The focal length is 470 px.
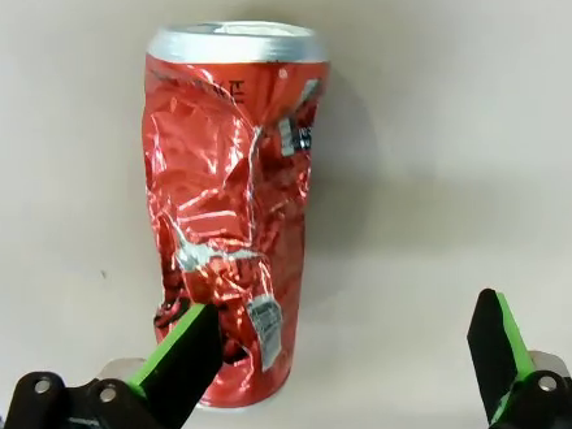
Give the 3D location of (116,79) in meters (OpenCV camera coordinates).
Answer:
(-0.063, -0.048, 0.161)

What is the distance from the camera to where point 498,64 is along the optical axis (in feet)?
0.471

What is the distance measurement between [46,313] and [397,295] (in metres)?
0.175

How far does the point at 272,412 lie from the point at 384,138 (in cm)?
15.8

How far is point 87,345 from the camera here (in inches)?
8.96

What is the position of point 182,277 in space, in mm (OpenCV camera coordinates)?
(-30, 18, 134)

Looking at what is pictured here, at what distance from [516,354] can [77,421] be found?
106 millimetres

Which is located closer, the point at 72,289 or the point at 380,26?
the point at 380,26

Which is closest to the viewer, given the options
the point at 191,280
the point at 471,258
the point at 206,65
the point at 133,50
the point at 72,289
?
the point at 206,65

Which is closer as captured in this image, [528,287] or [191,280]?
[191,280]

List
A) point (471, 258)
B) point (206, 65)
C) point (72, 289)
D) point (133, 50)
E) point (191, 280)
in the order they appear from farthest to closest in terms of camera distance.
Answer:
1. point (72, 289)
2. point (471, 258)
3. point (133, 50)
4. point (191, 280)
5. point (206, 65)

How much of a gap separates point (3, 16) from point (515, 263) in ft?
0.760

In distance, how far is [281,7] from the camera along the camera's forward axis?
5.65 inches

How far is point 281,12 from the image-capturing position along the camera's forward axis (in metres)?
0.144

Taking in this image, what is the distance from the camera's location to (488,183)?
6.46 inches

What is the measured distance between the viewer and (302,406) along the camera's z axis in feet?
0.759

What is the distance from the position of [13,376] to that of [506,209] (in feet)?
0.957

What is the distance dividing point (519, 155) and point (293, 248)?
90 mm

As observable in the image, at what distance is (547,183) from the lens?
0.161 meters

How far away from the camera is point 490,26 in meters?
0.138

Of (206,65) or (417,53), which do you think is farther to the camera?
(417,53)

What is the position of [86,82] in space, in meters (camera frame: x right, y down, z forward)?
(-0.076, -0.048, 0.162)

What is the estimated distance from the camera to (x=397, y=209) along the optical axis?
17.3cm
